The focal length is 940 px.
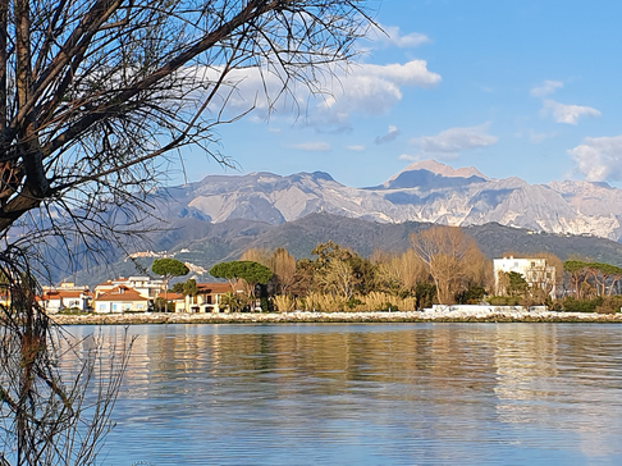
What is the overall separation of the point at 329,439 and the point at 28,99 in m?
12.2

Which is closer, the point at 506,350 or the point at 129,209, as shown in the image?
the point at 129,209

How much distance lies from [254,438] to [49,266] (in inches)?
413

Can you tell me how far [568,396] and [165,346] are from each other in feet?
99.5

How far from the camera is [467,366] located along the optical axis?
34954 mm

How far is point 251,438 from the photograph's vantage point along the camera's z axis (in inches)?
696

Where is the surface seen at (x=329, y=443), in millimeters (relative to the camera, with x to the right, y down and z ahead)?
(342, 3834, 17080)

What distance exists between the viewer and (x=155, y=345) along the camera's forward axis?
5282 cm

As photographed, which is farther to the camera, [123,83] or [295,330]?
[295,330]

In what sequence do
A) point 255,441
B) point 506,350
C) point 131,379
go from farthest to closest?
1. point 506,350
2. point 131,379
3. point 255,441

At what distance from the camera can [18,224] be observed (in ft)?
25.3

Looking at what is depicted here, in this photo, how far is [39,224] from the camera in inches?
295

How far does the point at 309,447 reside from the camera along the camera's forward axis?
16.7 meters

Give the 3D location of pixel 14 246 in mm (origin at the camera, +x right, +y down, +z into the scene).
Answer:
(-2373, 109, 7637)

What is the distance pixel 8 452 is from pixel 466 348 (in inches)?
1401

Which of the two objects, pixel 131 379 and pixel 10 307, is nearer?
pixel 10 307

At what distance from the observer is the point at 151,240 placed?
25.6 feet

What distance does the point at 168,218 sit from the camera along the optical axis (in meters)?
7.95

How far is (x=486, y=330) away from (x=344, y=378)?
142ft

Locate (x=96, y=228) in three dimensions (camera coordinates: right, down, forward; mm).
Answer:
(-1669, -34, 7401)

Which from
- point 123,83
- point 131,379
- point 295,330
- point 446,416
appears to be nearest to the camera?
point 123,83

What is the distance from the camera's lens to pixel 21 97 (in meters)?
6.65

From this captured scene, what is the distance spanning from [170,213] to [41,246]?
1146 mm
